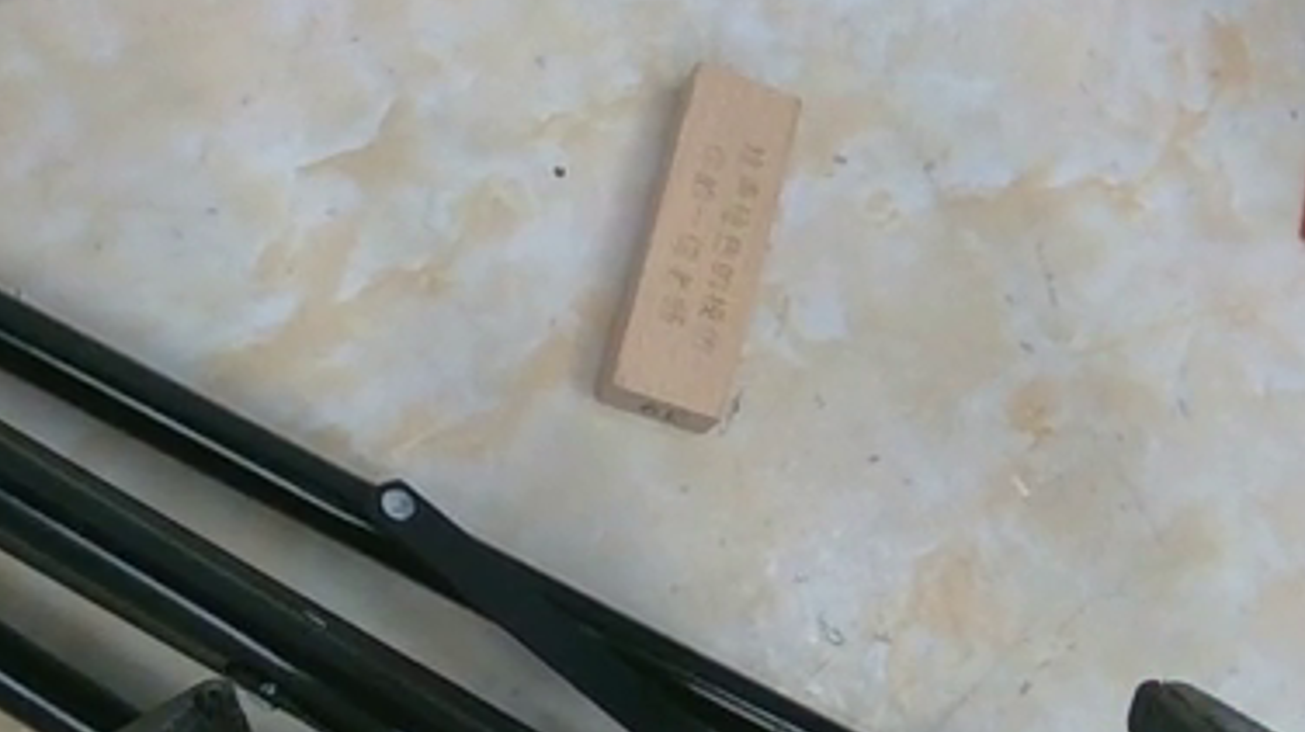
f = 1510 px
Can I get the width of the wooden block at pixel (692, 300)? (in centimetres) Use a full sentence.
The real-world width of the wooden block at pixel (692, 300) is close to 2.4 centimeters.
